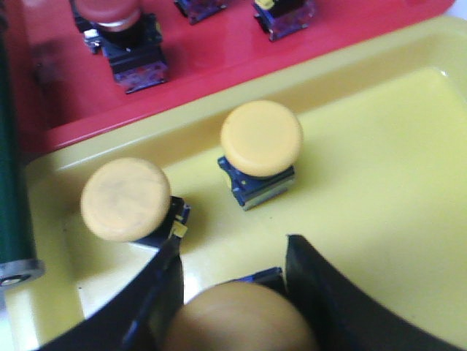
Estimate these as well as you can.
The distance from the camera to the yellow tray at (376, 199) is twenty-three centimetres.
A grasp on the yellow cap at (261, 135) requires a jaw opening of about four centimetres.
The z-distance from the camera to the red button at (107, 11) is nineteen centimetres.
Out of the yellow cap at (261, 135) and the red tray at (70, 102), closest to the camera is the yellow cap.
